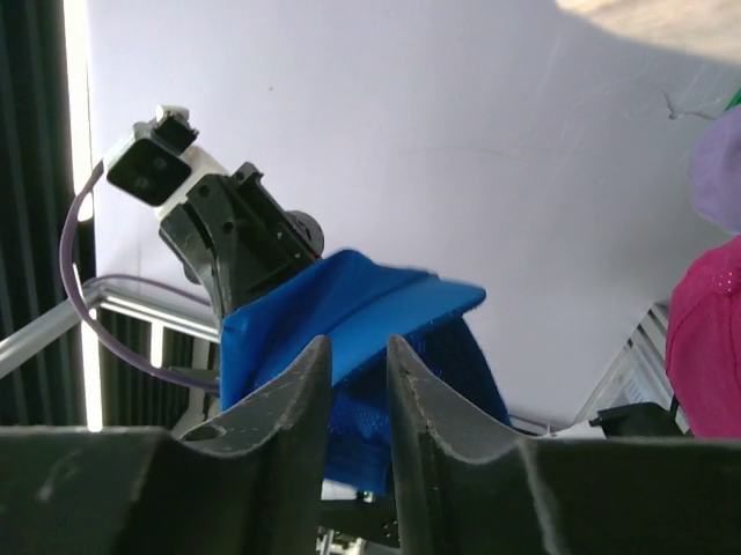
Of the cloth at (351, 300) and the lavender hat, the manipulator's fingertips sit nearer to the cloth.
